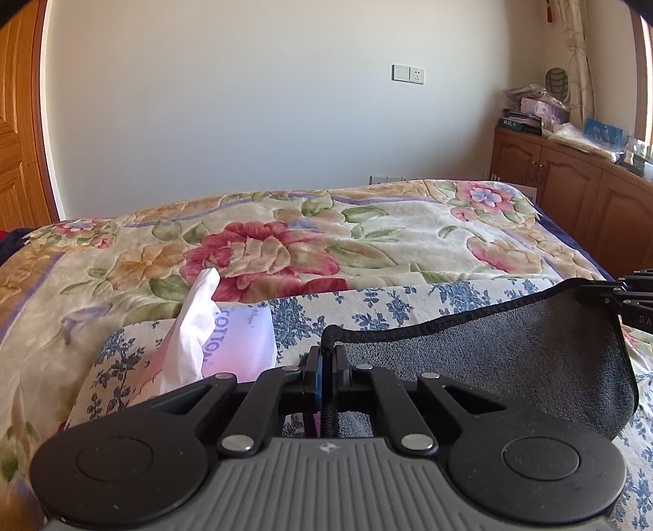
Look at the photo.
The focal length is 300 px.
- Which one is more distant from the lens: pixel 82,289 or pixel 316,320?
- Pixel 82,289.
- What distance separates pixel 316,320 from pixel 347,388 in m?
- About 0.205 m.
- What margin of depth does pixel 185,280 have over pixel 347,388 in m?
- About 0.296 m.
